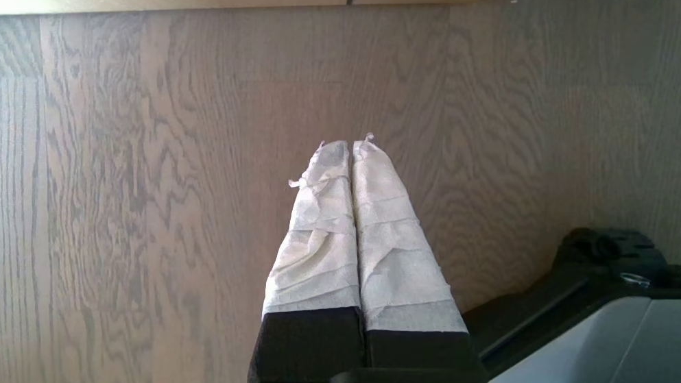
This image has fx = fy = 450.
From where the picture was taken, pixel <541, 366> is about 0.381 meters away.
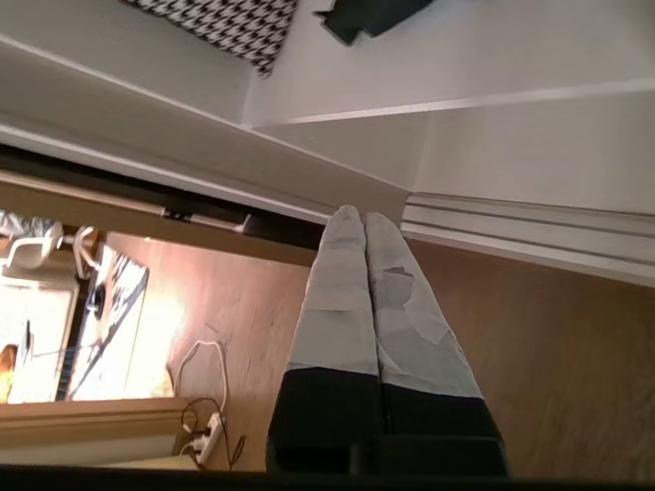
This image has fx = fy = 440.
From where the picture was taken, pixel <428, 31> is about 0.432 meters away.
